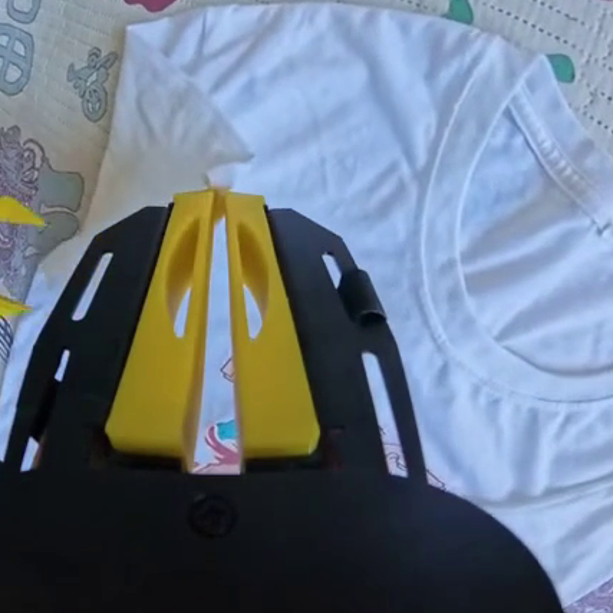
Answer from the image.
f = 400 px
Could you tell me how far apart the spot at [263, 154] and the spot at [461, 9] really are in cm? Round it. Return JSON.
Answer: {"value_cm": 14}
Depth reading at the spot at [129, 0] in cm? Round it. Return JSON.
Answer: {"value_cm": 22}
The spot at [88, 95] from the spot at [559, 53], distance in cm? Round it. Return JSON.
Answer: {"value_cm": 33}
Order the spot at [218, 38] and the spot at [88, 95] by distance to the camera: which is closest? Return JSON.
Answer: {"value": "spot at [218, 38]"}
